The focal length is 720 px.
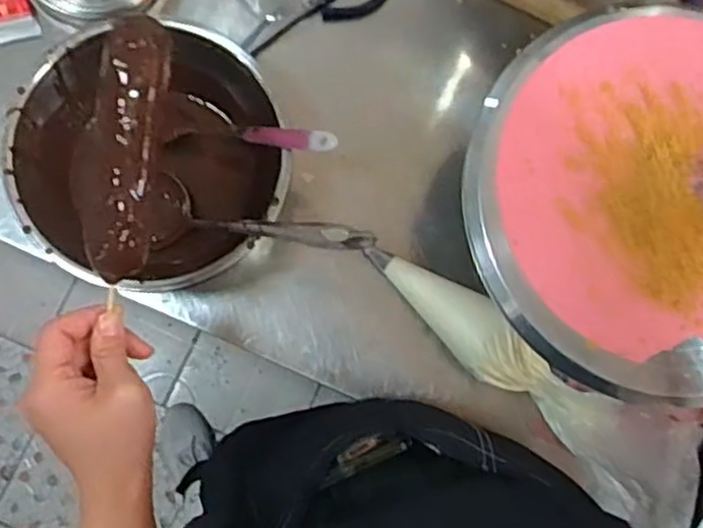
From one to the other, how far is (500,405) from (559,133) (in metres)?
0.234

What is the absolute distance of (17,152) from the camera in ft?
1.776

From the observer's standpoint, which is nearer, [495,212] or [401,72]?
[495,212]

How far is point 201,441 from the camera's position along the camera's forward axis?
4.182 ft

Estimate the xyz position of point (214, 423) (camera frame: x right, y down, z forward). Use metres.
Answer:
(-0.254, 0.296, 1.330)

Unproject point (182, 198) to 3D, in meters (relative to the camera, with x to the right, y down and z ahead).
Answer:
(-0.142, -0.055, 0.609)

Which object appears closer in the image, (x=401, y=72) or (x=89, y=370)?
(x=89, y=370)

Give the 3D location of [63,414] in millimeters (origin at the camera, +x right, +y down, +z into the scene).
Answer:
(-163, 85, 408)

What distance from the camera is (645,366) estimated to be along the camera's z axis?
49.6 cm

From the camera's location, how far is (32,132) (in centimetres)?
55.2

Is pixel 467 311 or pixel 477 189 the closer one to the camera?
pixel 477 189

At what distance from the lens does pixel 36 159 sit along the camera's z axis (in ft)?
1.823

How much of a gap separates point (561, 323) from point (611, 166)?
0.384 feet

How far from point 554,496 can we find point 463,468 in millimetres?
65

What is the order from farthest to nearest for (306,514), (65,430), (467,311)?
(467,311) → (306,514) → (65,430)

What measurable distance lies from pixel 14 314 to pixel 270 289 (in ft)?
2.987

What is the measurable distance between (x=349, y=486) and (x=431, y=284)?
188 mm

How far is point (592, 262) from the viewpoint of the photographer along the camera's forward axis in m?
0.503

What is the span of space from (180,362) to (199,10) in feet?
2.044

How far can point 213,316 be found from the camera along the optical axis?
606 millimetres

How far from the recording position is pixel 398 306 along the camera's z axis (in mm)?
613

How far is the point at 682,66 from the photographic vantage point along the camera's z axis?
522 millimetres

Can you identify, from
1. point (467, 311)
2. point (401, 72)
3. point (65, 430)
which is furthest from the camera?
point (401, 72)
